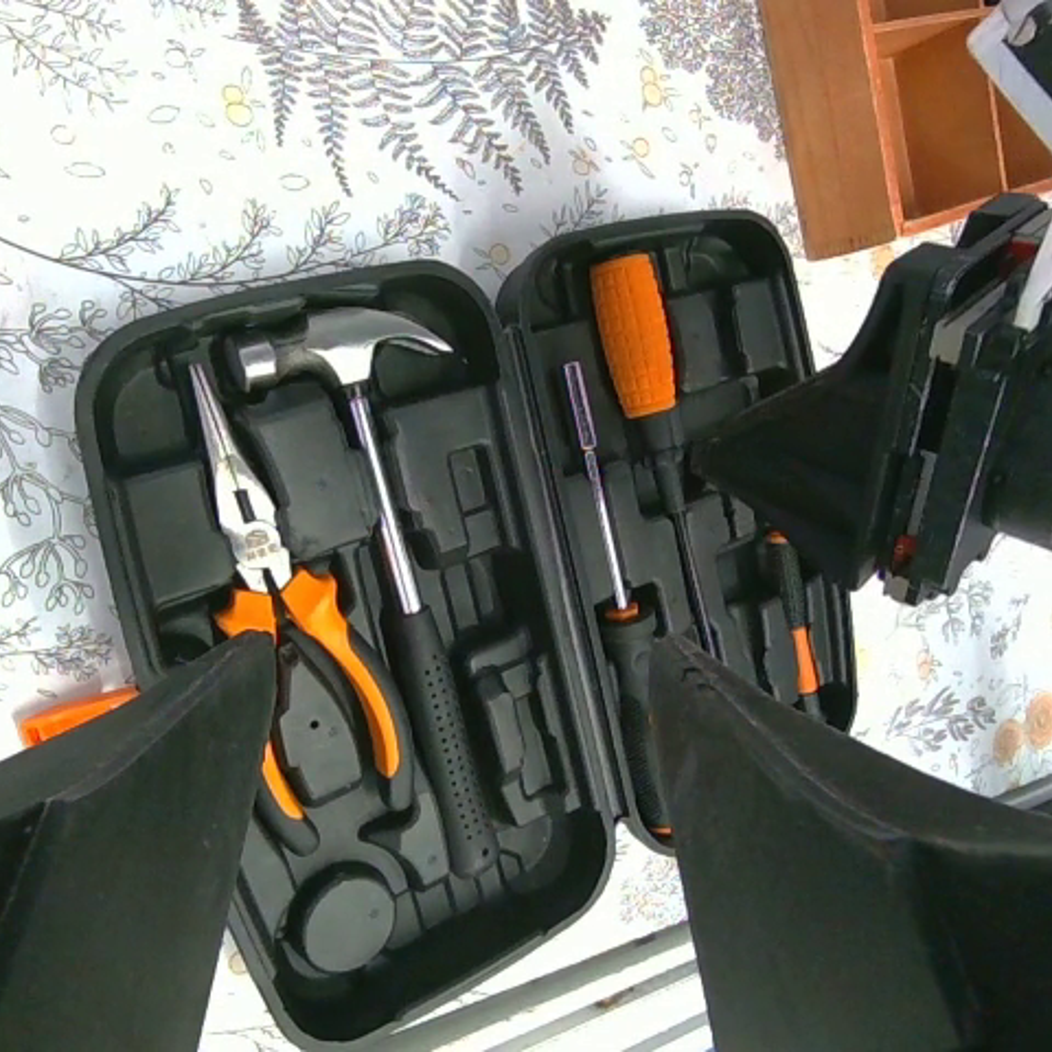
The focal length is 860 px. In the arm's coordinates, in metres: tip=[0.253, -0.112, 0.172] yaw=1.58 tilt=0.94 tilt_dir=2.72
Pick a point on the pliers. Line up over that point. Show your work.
Pliers: pixel (277, 586)
Where the gripper would land: (251, 578)
Error right in the image ~ 0.009 m
Error up in the image ~ -0.003 m
Image right, in the arm's axes = (cos(yaw), sin(yaw)) = (cos(1.58), sin(1.58)) = (-0.009, 1.000)
Image up, in the arm's axes = (-sin(yaw), cos(yaw)) = (-1.000, -0.009)
Move = error right * image right + error up * image up = 0.009 * (-0.009, 1.000) + (-0.003) * (-1.000, -0.009) = (0.003, 0.009) m
Target = tip + move = (0.253, -0.112) + (0.003, 0.009) = (0.256, -0.103) m
Length of the move = sqrt(0.003**2 + 0.009**2) = 0.009 m
Already lined up (within 0.02 m)? 0.009 < 0.02, so yes
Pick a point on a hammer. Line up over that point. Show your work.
Hammer: pixel (345, 338)
Where the gripper would land: (251, 578)
Error right in the image ~ 0.032 m
Error up in the image ~ 0.077 m
Image right, in the arm's axes = (cos(yaw), sin(yaw)) = (cos(1.58), sin(1.58)) = (-0.009, 1.000)
Image up, in the arm's axes = (-sin(yaw), cos(yaw)) = (-1.000, -0.009)
Move = error right * image right + error up * image up = 0.032 * (-0.009, 1.000) + 0.077 * (-1.000, -0.009) = (-0.077, 0.031) m
Target = tip + move = (0.253, -0.112) + (-0.077, 0.031) = (0.176, -0.081) m
Length of the move = sqrt((-0.077)**2 + 0.031**2) = 0.083 m
Already lined up (within 0.02 m)? 0.083 >= 0.02, so no
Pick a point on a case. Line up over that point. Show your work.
Case: pixel (358, 932)
Where the gripper would land: (251, 578)
Error right in the image ~ 0.037 m
Error up in the image ~ -0.125 m
Image right, in the arm's axes = (cos(yaw), sin(yaw)) = (cos(1.58), sin(1.58)) = (-0.009, 1.000)
Image up, in the arm's axes = (-sin(yaw), cos(yaw)) = (-1.000, -0.009)
Move = error right * image right + error up * image up = 0.037 * (-0.009, 1.000) + (-0.125) * (-1.000, -0.009) = (0.125, 0.038) m
Target = tip + move = (0.253, -0.112) + (0.125, 0.038) = (0.378, -0.074) m
Length of the move = sqrt(0.125**2 + 0.038**2) = 0.131 m
Already lined up (within 0.02 m)? 0.131 >= 0.02, so no
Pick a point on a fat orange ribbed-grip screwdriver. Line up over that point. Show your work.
Fat orange ribbed-grip screwdriver: pixel (627, 294)
Where the gripper would land: (251, 578)
Error right in the image ~ 0.147 m
Error up in the image ~ 0.104 m
Image right, in the arm's axes = (cos(yaw), sin(yaw)) = (cos(1.58), sin(1.58)) = (-0.009, 1.000)
Image up, in the arm's axes = (-sin(yaw), cos(yaw)) = (-1.000, -0.009)
Move = error right * image right + error up * image up = 0.147 * (-0.009, 1.000) + 0.104 * (-1.000, -0.009) = (-0.105, 0.146) m
Target = tip + move = (0.253, -0.112) + (-0.105, 0.146) = (0.148, 0.034) m
Length of the move = sqrt((-0.105)**2 + 0.146**2) = 0.180 m
Already lined up (within 0.02 m)? 0.180 >= 0.02, so no
